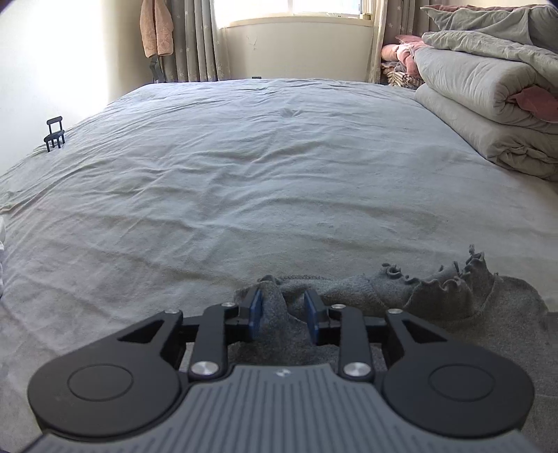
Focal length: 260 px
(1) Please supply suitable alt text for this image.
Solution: A black gripper over a dark grey garment on a bed with a grey sheet.
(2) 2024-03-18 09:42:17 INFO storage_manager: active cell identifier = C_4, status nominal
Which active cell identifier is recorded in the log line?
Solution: C_4
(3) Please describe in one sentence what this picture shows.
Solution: The picture shows a black two-fingered gripper above a dark grey garment lying on a bed covered with a grey sheet.
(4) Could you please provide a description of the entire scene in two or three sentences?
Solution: A bed covered with a wrinkled grey sheet fills most of the view, with a dark grey garment lying on it near a black gripper. Folded grey bedding is piled on the right side of the bed, and a small dark chair-shaped object is visible on the left. In the background are curtains, a bright window and a brownish-pink cloth hanging on the left.
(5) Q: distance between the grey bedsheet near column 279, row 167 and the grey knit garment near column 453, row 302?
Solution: 11.2 in
